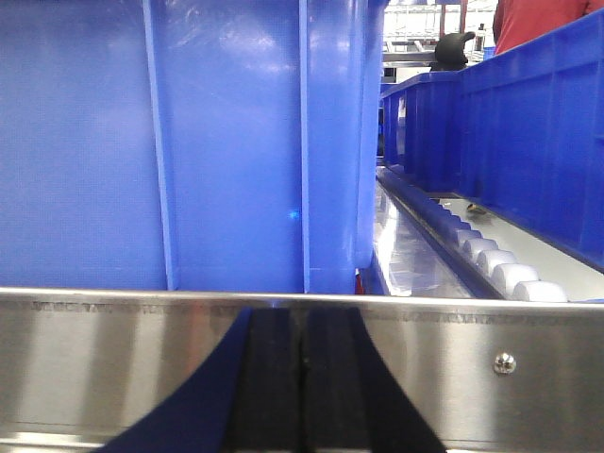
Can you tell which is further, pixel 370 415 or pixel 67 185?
pixel 67 185

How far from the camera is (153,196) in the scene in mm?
234

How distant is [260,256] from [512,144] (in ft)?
1.017

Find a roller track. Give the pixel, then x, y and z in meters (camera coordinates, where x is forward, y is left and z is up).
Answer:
(481,256), at (0.378, -0.154, -0.041)

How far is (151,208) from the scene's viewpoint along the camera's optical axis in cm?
23.6

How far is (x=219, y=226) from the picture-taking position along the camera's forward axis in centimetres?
23.6

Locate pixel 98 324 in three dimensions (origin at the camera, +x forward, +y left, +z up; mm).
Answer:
(217, 89, -55)

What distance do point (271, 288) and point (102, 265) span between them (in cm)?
8.8

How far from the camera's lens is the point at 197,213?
0.771ft

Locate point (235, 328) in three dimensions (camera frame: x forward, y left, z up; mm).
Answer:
(102, 12, -27)

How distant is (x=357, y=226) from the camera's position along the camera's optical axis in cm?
24.6

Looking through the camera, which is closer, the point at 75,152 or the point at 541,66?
the point at 75,152

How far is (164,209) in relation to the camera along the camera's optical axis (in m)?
0.224

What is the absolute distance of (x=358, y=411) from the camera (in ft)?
0.240

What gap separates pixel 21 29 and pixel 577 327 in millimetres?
287

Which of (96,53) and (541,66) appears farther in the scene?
(541,66)

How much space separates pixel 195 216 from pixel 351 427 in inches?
6.95

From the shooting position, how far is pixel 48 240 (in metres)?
0.242
